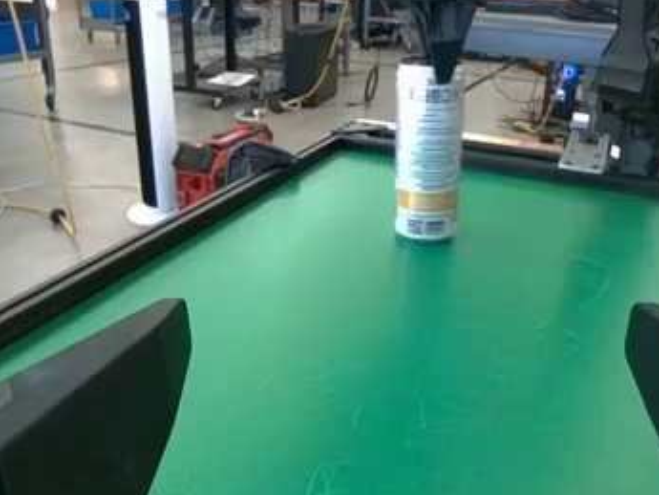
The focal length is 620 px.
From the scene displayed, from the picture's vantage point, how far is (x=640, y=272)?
513 millimetres

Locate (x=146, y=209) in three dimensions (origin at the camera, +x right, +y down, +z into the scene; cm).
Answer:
(-73.3, -15.6, 251.4)

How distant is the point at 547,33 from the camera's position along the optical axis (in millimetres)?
827

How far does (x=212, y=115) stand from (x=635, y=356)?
3513 millimetres

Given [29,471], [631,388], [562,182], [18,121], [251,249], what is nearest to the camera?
[29,471]

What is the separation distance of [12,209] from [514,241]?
7.871ft

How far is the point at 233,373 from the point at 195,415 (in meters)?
0.040

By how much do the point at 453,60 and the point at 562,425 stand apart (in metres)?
0.286

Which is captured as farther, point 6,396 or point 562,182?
point 562,182

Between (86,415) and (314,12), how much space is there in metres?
4.822

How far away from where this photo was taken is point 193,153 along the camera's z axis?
221.1cm

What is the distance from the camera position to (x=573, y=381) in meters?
0.376

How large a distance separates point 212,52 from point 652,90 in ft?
14.401

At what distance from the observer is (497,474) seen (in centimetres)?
30.6

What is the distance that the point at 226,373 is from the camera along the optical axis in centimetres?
37.9

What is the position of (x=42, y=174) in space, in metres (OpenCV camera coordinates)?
(-1.290, -0.330, 2.826)

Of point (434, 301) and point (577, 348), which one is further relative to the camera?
point (434, 301)

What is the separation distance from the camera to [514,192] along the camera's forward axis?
0.682 m

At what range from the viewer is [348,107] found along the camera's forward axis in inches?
146.43

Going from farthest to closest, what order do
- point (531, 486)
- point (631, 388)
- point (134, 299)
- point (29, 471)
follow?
point (134, 299) → point (631, 388) → point (531, 486) → point (29, 471)

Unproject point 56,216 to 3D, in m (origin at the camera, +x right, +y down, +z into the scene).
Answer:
(-1.047, -0.120, 2.414)

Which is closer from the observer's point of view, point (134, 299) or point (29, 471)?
point (29, 471)

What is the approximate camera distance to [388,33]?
5.196 metres
